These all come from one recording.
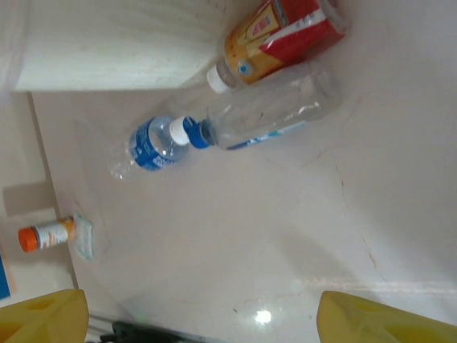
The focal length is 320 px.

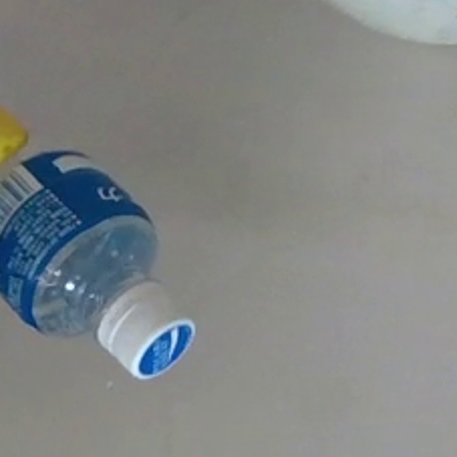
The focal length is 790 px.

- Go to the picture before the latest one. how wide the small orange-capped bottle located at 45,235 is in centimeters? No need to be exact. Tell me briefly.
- Close to 5 cm.
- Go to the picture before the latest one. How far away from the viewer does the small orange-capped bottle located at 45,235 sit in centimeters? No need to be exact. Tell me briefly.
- About 65 cm from the camera.
